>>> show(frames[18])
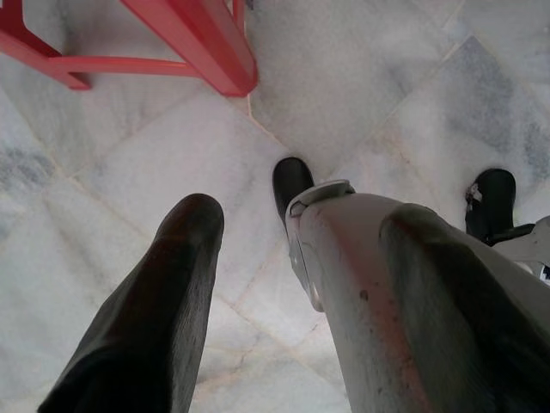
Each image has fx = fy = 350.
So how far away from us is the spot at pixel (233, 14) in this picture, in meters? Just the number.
0.443

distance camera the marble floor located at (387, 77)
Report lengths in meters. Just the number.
0.578

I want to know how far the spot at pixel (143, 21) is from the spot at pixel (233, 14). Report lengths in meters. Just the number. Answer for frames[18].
0.174

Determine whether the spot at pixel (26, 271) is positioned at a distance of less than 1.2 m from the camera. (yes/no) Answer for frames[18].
yes

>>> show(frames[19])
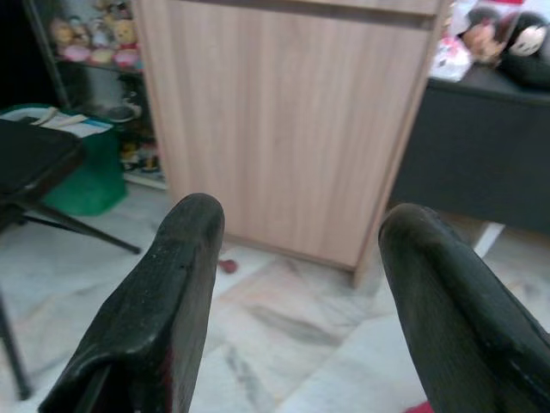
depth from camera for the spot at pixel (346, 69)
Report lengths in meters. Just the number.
0.622

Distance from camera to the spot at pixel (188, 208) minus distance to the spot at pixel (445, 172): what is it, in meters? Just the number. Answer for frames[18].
-0.503

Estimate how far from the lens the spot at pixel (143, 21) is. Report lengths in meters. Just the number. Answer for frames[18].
0.303

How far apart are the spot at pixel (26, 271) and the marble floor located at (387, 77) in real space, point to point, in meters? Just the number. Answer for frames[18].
0.736

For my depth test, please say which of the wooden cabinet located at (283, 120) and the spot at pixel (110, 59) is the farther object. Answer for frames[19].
spot at pixel (110, 59)

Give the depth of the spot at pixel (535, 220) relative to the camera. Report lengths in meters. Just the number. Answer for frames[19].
0.884

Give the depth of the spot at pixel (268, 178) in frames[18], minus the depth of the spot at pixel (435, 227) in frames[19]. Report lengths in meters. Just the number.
0.523

